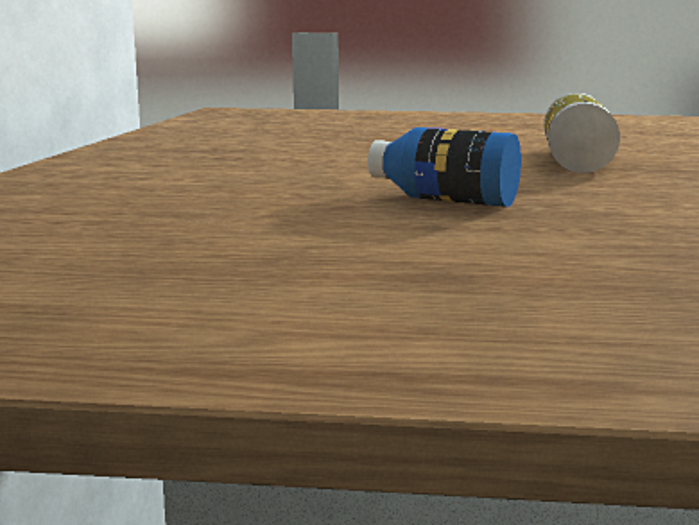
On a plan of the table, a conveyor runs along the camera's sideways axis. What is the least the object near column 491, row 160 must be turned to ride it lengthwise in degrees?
roughly 28°
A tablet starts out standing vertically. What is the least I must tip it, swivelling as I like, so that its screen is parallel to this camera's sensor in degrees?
roughly 17°
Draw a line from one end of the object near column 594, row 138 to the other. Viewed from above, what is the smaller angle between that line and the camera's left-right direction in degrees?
roughly 79°
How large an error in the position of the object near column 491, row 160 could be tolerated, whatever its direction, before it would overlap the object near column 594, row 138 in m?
roughly 0.118 meters
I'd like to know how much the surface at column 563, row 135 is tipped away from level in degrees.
roughly 90°
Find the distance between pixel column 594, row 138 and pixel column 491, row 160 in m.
roughly 0.188 meters
